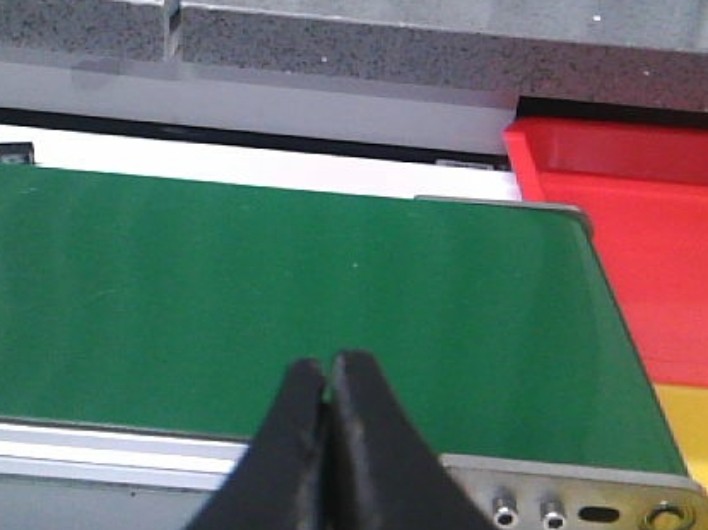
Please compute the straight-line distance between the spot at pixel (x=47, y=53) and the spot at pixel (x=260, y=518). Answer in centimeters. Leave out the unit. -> 51.9
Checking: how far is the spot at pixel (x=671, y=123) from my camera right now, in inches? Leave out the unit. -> 21.4
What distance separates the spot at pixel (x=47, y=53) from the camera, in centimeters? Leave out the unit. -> 53.2
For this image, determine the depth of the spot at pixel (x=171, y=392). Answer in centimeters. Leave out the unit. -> 26.3
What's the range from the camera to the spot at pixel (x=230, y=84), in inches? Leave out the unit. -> 21.4
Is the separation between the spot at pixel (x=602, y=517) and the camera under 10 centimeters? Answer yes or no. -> no
